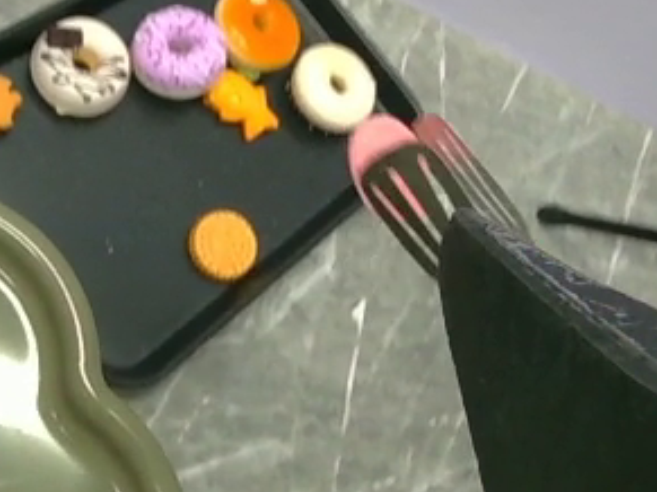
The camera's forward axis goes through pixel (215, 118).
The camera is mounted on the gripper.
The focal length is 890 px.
Q1. Taking the camera as the origin, where is the round orange biscuit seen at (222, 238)? Express it as x, y, z in m along x right, y up, z forward.
A1. (0.004, -0.081, 0.603)

Q2. Write the position of the purple donut relative to the camera as x, y, z, in m, using the axes x right, y up, z forward.
A2. (-0.024, 0.044, 0.623)

Q3. Please provide the camera-relative position of the orange fish pastry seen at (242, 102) as an (x, y, z) triple in m, using the convention x right, y up, z forward.
A3. (0.020, 0.012, 0.652)

